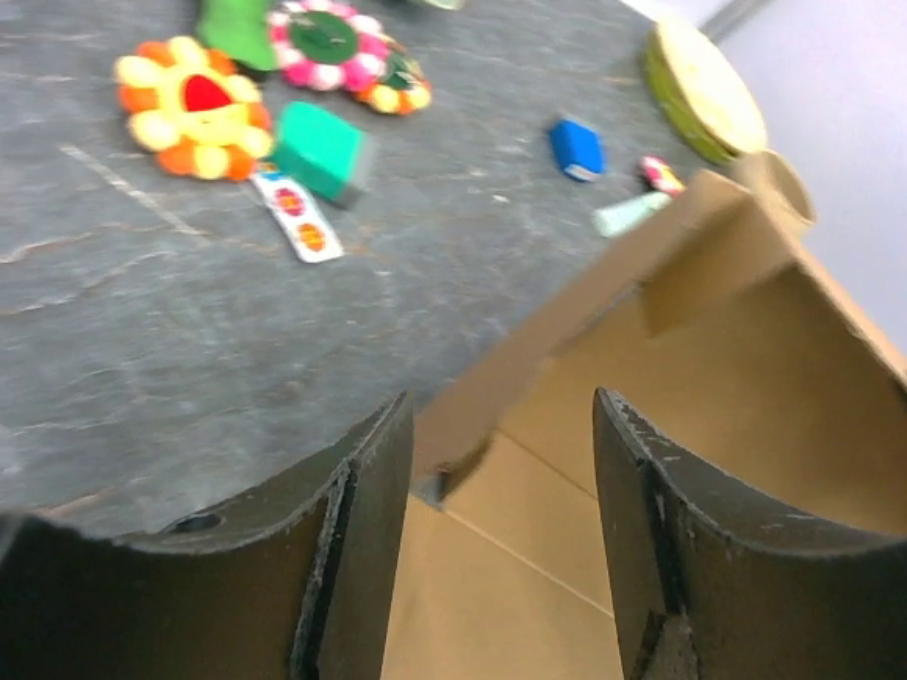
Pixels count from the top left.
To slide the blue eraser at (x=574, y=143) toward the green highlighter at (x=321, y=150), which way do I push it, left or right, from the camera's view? left
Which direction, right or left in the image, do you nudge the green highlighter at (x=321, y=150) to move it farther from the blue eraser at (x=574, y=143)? left
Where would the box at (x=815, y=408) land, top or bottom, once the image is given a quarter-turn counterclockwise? top
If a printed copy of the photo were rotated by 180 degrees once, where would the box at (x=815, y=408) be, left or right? left
